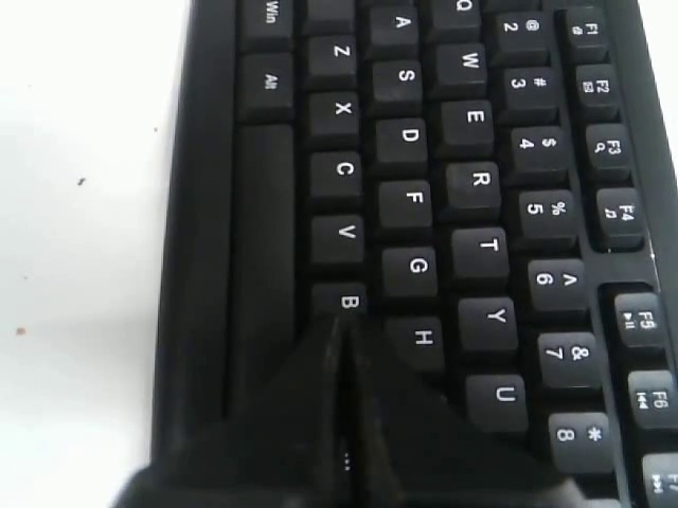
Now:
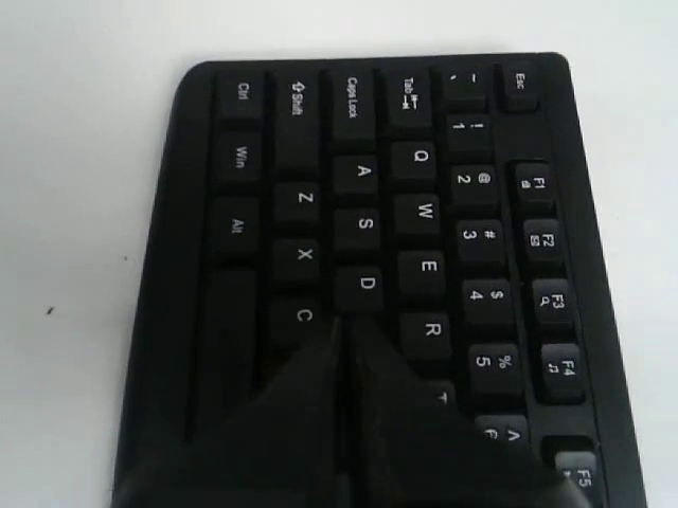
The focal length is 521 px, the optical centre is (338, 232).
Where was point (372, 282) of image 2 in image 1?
[415, 133]
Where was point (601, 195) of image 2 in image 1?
[652, 56]
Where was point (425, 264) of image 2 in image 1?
[471, 113]
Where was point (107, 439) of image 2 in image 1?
[145, 303]
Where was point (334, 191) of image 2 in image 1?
[371, 43]
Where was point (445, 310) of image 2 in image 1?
[493, 160]
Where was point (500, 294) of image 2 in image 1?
[552, 141]
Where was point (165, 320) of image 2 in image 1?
[200, 177]
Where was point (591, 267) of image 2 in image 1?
[648, 114]
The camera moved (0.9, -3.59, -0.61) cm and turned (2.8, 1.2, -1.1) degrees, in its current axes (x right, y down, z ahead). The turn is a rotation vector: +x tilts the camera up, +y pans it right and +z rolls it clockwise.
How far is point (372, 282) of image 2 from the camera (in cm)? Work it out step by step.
Match in image 1: (415, 133)
Lens distortion: small
Corrected for the turn = (415, 133) rotated by (-2.8, -1.2, 1.1) degrees = (405, 161)
Shift in y = 161 - 282 = -121 px
Pixels from centre = 161 - 232 = -71 px
Depth = (focal length · move down - pixels from centre · move ahead) / shift = (521 · (-3.59) - (-71) · (-0.61)) / (-121) = (-1870.39 - 43.31) / (-121) = -1913.7 / (-121) = 15.8 cm
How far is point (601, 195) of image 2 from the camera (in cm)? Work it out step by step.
Match in image 1: (652, 56)
Lens distortion: small
Corrected for the turn = (652, 56) rotated by (-2.8, -1.2, 1.1) degrees = (636, 92)
Shift in y = 92 - 195 = -103 px
Pixels from centre = 92 - 232 = -140 px
Depth = (focal length · move down - pixels from centre · move ahead) / shift = (521 · (-3.59) - (-140) · (-0.61)) / (-103) = (-1870.39 - 85.4) / (-103) = -1955.79 / (-103) = 19.0 cm
